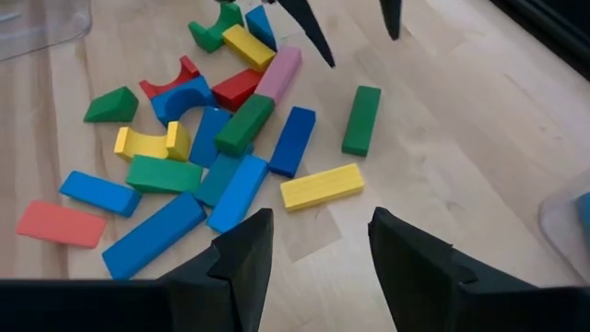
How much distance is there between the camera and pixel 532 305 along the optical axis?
0.043m

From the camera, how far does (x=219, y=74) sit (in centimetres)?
35.1

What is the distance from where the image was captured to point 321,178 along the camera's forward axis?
0.268 meters

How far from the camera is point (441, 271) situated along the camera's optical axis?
0.209 feet

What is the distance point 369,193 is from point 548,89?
218 mm

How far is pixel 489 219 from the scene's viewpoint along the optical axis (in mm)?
252

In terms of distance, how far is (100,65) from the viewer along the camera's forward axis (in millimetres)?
377

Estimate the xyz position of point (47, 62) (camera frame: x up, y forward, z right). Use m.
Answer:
(0.137, 0.389, -0.328)

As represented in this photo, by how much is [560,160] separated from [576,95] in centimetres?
8.1

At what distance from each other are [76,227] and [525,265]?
38.1 cm

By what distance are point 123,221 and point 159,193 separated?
4.2 centimetres

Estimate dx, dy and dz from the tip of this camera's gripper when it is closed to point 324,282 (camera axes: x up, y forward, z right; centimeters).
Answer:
(-7.5, 13.3, 1.1)

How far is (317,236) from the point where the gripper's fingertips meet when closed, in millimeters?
156

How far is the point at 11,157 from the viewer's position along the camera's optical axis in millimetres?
326

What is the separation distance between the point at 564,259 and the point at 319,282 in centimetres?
19.4

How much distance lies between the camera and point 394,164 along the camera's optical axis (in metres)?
0.282

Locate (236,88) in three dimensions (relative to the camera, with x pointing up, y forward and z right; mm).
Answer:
(84, 316, -64)

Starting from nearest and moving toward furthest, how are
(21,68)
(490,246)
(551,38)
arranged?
1. (490,246)
2. (551,38)
3. (21,68)

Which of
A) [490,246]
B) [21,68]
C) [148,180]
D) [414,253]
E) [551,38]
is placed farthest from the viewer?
[21,68]

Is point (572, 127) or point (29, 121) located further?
point (29, 121)

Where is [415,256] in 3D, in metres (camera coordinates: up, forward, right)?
(-0.022, 0.073, 0.029)

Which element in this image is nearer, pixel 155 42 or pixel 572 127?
pixel 572 127

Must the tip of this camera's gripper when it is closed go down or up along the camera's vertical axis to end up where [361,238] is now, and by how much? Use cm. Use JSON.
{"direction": "down", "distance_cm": 4.2}

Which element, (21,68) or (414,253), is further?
(21,68)

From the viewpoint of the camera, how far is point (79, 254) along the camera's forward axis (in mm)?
271

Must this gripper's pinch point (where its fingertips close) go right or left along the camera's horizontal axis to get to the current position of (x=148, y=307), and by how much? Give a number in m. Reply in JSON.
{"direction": "left", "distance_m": 0.028}

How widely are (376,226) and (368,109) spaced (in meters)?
0.217
